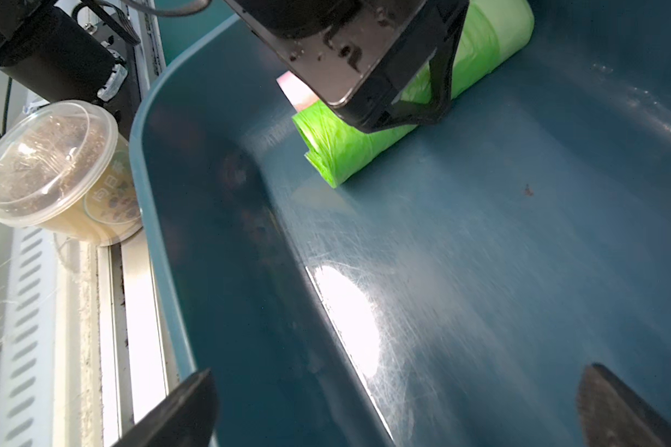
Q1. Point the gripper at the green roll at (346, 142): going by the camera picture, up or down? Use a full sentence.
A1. In image space, the end effector points at the green roll at (346, 142) after moving up.

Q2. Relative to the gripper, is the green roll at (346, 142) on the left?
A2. Yes.

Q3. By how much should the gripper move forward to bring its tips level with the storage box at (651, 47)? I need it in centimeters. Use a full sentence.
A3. In the gripper's forward direction, the gap from the tips to the storage box at (651, 47) measures 13.4 centimetres.

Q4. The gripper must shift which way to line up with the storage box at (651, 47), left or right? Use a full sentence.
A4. The storage box at (651, 47) lies to the gripper's right.

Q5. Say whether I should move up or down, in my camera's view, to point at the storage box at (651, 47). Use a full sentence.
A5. To aim directly at the storage box at (651, 47), the end effector must shift, in its own camera frame, up.

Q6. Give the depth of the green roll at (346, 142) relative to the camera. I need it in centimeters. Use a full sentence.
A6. The distance between the lens and the green roll at (346, 142) is 20.6 centimetres.

